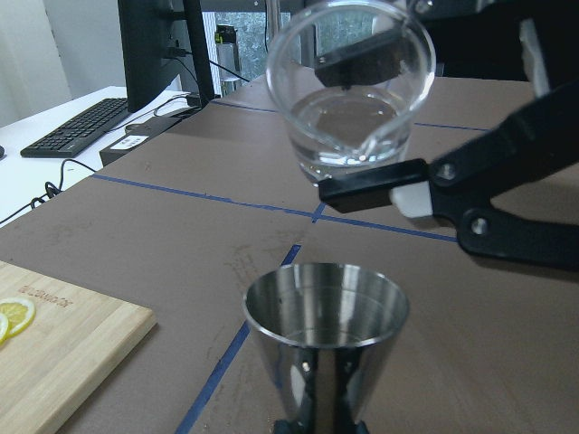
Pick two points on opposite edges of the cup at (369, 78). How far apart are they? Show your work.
Actual span ≈ 5.6 cm
Edges: (276, 103), (434, 62)
Span in the image = √((434 - 276)² + (103 - 62)²) = 163 px
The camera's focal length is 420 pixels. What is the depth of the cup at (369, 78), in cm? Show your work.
Distance = focal length · actual span / span in the image = 420 · 5.6 / 163 = 14.4 cm
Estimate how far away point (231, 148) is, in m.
0.783
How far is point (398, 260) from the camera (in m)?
0.484
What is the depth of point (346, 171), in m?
0.158
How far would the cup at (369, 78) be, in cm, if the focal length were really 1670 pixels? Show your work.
Distance = focal length · actual span / span in the image = 1670 · 5.6 / 163 = 57.4 cm
